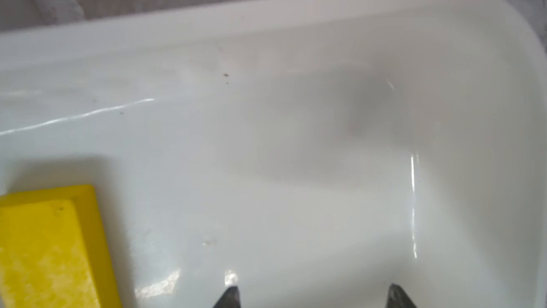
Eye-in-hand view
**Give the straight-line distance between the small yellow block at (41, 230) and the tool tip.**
0.098 meters

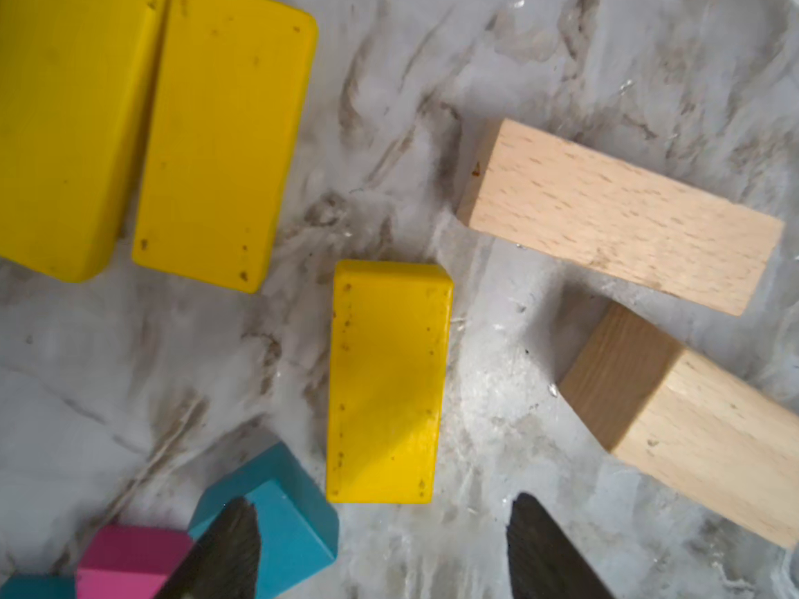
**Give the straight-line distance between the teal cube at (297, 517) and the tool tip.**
0.037 meters

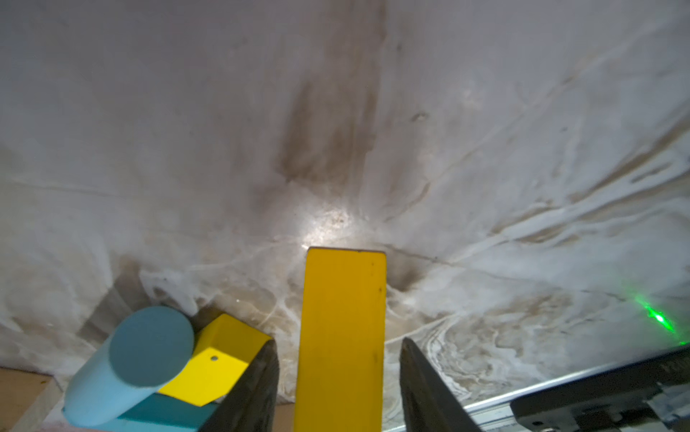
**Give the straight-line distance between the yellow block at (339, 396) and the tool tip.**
0.018 meters

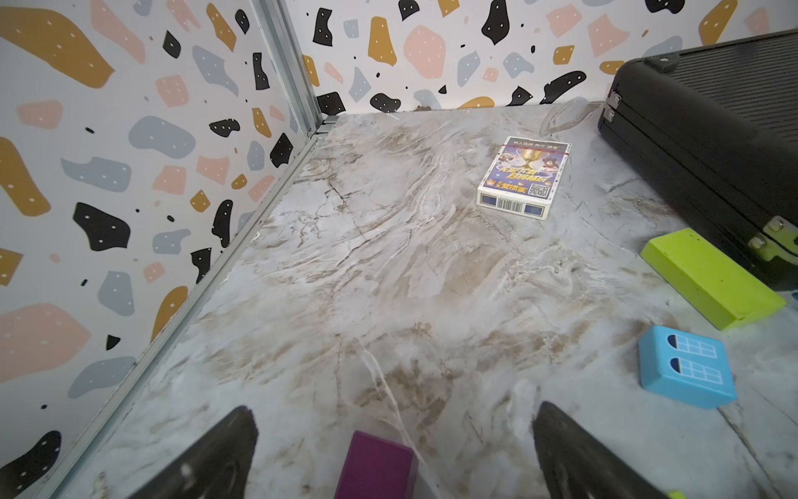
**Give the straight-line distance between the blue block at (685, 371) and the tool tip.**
0.149 meters

